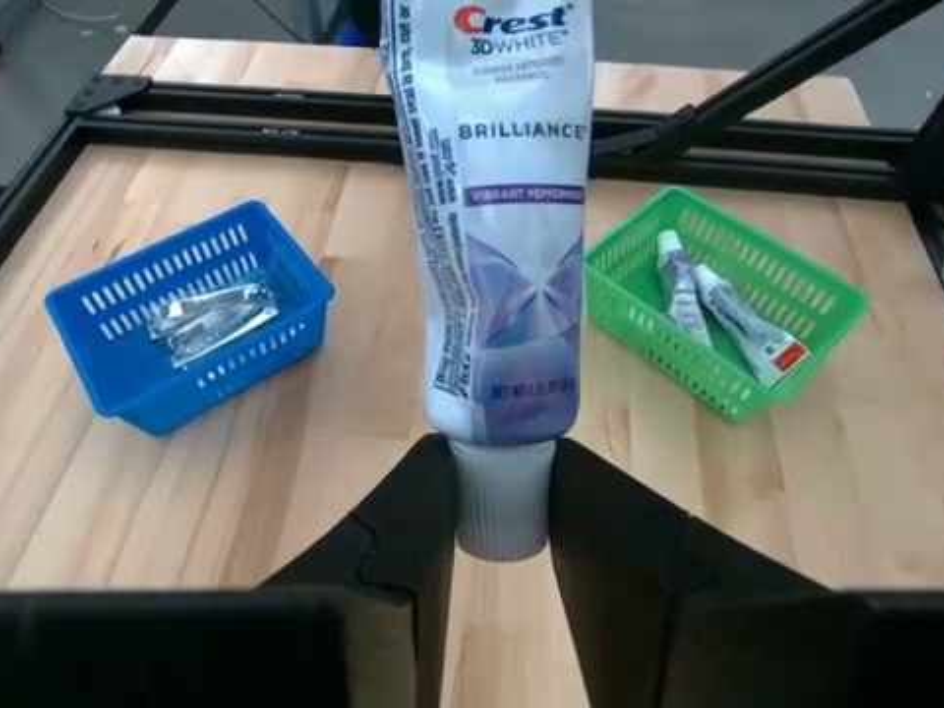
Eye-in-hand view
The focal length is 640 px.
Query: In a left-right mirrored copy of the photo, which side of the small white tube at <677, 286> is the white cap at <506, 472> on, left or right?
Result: Right
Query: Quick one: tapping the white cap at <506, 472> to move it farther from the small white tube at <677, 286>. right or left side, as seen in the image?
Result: Right
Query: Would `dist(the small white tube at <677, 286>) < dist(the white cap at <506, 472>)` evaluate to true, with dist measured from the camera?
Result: No
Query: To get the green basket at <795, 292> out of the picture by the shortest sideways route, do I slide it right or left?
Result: Right
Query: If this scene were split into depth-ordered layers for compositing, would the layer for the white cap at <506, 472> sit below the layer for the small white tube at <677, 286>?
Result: No
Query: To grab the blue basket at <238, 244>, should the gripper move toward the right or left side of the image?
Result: Left
